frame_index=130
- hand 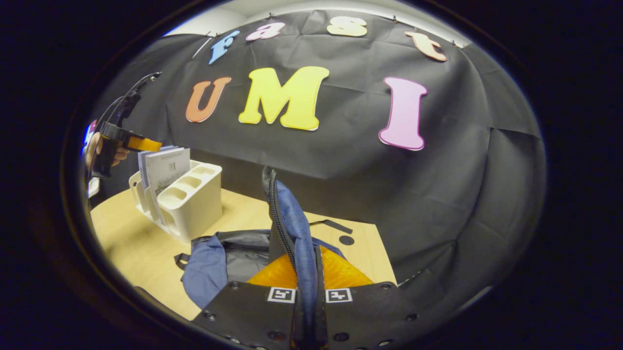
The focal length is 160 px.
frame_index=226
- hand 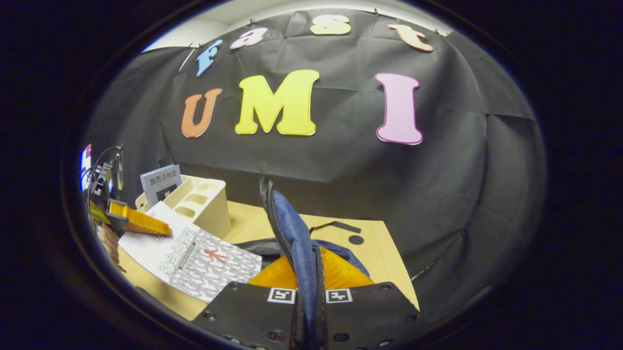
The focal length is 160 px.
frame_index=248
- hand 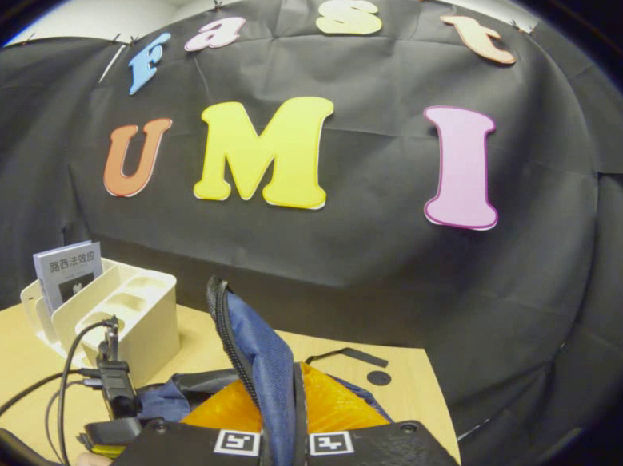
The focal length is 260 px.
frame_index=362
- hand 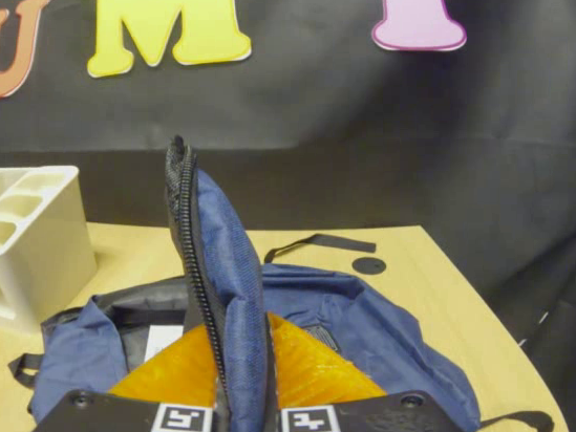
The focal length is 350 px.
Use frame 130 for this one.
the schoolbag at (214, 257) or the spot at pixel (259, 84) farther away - The spot at pixel (259, 84).
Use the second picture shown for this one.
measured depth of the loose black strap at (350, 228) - 58.0 centimetres.
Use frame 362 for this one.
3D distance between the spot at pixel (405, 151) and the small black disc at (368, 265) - 23.1 centimetres.
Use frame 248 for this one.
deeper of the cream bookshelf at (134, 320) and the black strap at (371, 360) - The black strap.
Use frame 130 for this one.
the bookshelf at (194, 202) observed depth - 33.5 centimetres.
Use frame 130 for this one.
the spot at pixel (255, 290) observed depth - 6.4 centimetres.
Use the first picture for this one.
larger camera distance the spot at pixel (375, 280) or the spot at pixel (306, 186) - The spot at pixel (306, 186).
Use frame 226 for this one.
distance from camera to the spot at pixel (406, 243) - 57.3 centimetres.
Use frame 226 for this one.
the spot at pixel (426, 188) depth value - 48.4 centimetres.
